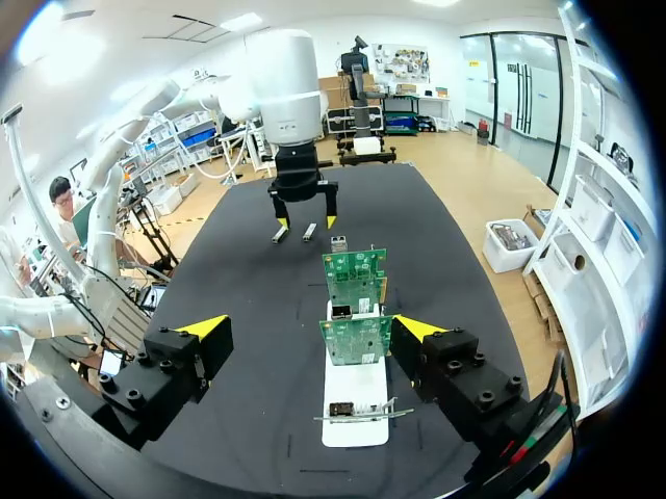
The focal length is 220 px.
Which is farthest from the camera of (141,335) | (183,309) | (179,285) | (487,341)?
(141,335)

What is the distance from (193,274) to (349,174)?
0.537m

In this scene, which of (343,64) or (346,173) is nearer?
(346,173)

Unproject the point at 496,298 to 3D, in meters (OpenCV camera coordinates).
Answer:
(0.306, 0.097, 0.277)

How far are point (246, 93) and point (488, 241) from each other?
1505mm

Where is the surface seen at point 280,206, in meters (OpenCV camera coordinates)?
(-0.079, -0.074, 0.444)

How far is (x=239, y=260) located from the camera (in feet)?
1.500

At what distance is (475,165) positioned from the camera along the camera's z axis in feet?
6.775

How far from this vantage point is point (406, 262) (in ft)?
1.252

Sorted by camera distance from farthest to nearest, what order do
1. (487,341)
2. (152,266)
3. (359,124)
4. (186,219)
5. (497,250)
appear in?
(186,219) → (359,124) → (152,266) → (497,250) → (487,341)

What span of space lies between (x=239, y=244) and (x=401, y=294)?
371 millimetres

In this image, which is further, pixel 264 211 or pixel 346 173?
pixel 346 173

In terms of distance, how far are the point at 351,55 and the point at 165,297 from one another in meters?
2.273

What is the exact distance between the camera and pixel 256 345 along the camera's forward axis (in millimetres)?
303

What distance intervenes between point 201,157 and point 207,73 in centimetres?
176.0

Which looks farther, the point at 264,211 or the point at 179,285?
the point at 264,211

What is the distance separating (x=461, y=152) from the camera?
2.386 m

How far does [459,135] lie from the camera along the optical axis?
294.4 cm

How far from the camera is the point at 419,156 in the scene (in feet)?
7.657

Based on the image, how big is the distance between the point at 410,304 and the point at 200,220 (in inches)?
95.23

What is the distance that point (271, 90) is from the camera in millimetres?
258

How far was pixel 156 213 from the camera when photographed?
102.59 inches

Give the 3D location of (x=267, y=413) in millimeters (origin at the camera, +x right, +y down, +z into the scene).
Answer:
(-67, 226, 219)
